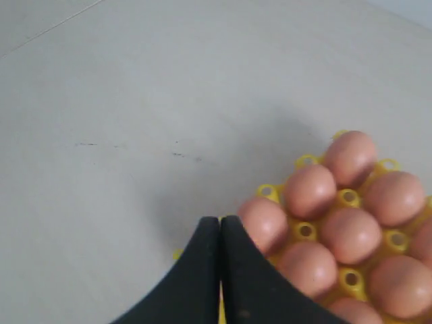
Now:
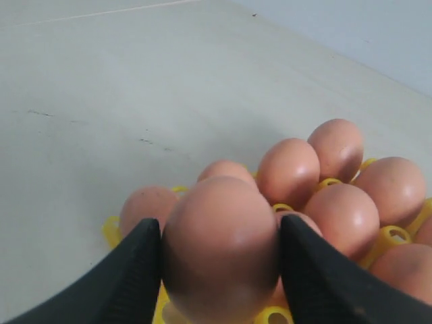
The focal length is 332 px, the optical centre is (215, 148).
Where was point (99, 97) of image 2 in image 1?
[129, 115]
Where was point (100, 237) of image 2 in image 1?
[168, 253]
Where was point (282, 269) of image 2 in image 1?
on the gripper
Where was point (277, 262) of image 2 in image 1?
on the gripper
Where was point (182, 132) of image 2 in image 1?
[207, 139]
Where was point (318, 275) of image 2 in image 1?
on the gripper
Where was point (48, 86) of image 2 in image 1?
[83, 112]
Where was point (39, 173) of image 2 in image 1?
[107, 205]
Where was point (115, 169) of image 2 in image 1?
[163, 189]
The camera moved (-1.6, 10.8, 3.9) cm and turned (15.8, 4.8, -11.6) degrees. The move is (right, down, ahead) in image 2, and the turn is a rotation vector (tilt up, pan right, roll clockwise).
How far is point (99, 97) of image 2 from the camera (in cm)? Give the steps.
In image 1: (129, 115)
Lens distortion: small
With the camera's turn undone = (129, 115) rotated by (-15.8, -4.8, 11.6) degrees = (98, 187)
Parallax in y = 187 - 97 = 90 px
Pixels from centre = 187 - 148 = 39 px
Depth = (focal length * move down - pixels from centre * move ahead) / parallax = (332 * 10.8 - 39 * 3.9) / 90 = (3585.6 - 152.1) / 90 = 3433.5 / 90 = 38.1 cm
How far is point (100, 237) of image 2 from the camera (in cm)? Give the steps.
In image 1: (168, 253)
Lens distortion: small
With the camera's turn undone = (168, 253) rotated by (-15.8, -4.8, 11.6) degrees = (97, 352)
Parallax in y = 352 - 237 = 115 px
Pixels from centre = 352 - 148 = 204 px
Depth = (focal length * move down - pixels from centre * move ahead) / parallax = (332 * 10.8 - 204 * 3.9) / 115 = (3585.6 - 795.6) / 115 = 2790 / 115 = 24.3 cm
